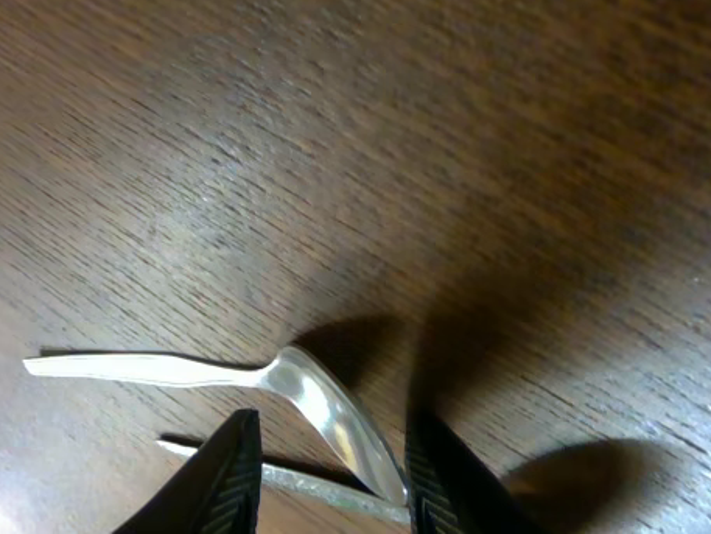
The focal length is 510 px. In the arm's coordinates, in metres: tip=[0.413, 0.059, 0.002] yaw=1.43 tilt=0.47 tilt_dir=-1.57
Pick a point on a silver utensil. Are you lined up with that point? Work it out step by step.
Silver utensil: at (296, 377)
Going straight down, the gripper lands at: (349, 407)
Offset right in the image ≈ -0.013 m
Offset up in the image ≈ 0.001 m
Image right, in the arm's axes = (cos(yaw), sin(yaw)) = (cos(1.43), sin(1.43)) = (0.140, 0.990)
Image up, in the arm's axes = (-sin(yaw), cos(yaw)) = (-0.990, 0.140)
Move = offset right × image right + offset up × image up = -0.013 × (0.140, 0.990) + 0.001 × (-0.990, 0.140) = (-0.003, -0.013) m
New position = tip + move = (0.413, 0.059) + (-0.003, -0.013) = (0.410, 0.046) m
Distance to move = √((-0.003)² + (-0.013)²) = 0.013 m
Lined up (within 0.02 m)? 0.013 < 0.02, so yes
